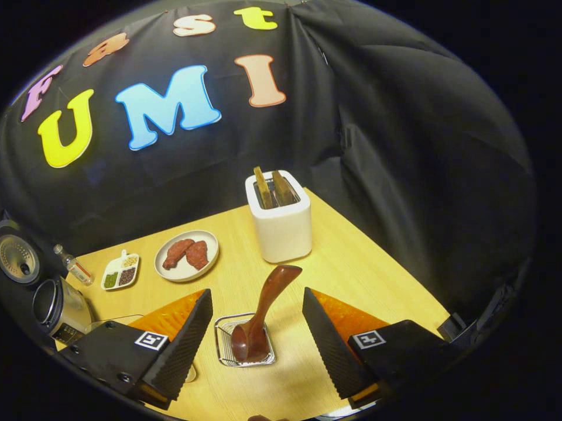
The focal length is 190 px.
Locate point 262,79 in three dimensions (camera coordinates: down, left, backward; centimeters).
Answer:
(-62.5, 5.2, -60.1)

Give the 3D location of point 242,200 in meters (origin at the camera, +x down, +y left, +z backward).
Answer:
(-0.047, 0.166, -0.792)

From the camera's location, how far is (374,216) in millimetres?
819

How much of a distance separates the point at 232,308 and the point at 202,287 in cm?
10.4

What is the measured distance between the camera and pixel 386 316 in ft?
0.864

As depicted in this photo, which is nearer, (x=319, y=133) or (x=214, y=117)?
(x=214, y=117)

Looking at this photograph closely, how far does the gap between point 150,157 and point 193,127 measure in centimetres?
20.4

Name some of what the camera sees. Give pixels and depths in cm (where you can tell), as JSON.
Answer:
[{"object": "wire chopstick holder", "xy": [223, 345]}, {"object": "worktop", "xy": [349, 263], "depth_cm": 40.5}]

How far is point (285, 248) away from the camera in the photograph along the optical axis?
40.7 cm

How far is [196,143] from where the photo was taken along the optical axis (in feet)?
1.975

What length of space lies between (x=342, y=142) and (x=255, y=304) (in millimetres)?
847

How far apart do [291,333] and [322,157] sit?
2.678 feet

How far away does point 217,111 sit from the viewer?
1.915 ft

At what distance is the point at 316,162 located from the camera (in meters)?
0.864

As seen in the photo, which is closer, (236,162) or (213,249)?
(213,249)

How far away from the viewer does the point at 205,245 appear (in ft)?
1.653

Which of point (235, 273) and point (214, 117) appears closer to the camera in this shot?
point (235, 273)

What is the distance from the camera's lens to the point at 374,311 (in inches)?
11.01
